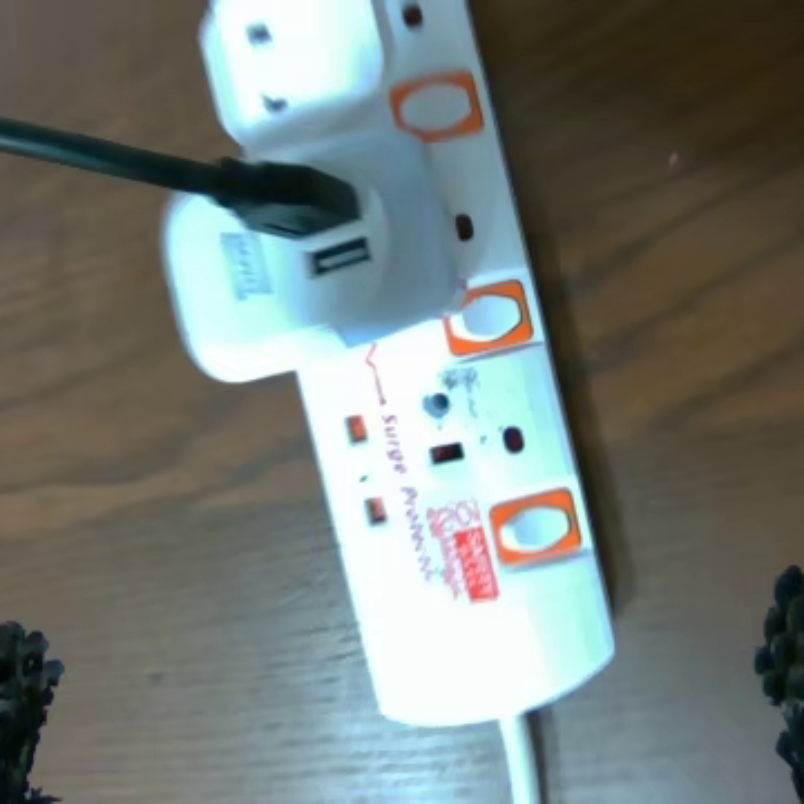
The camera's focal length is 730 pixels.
Image up/down needed from the tool axis for the white adaptor at <405, 313> = Up.
tool tip to the white adaptor at <405, 313> along axis = 8 cm.
